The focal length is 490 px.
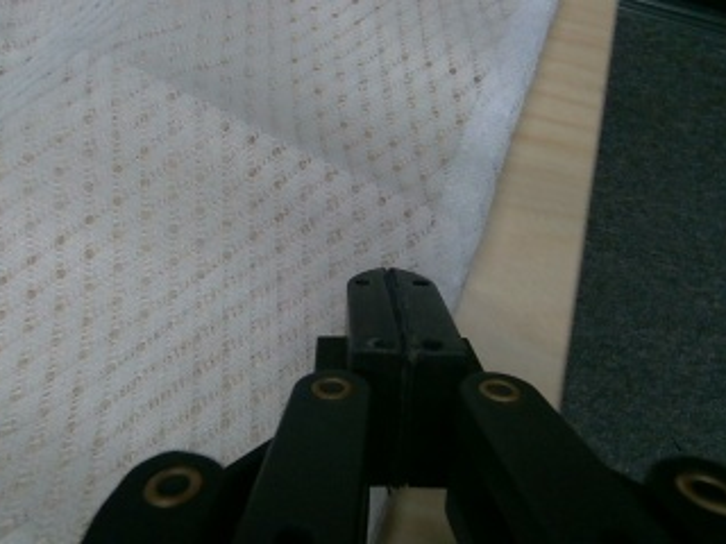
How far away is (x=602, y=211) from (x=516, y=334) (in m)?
0.902

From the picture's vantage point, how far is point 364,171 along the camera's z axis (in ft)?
0.551

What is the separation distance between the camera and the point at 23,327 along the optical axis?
0.445 ft

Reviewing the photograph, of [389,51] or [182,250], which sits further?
[389,51]

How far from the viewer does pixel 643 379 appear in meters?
0.852

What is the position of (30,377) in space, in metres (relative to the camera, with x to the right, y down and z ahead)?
(-0.092, 0.029, 0.131)

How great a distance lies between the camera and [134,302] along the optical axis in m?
0.142

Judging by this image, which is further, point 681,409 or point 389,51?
point 681,409

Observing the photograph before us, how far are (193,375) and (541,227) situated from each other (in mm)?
118

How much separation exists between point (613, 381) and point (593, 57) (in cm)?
78.1

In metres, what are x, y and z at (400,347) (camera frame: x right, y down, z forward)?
(0.006, 0.012, 0.079)

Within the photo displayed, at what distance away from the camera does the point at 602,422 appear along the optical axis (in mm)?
824

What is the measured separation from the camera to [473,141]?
0.571ft

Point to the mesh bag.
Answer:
[141,227]

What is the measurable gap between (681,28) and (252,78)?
126.5cm

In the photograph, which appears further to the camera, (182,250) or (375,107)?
(375,107)

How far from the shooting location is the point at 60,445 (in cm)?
12.6

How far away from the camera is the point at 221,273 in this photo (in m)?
0.149
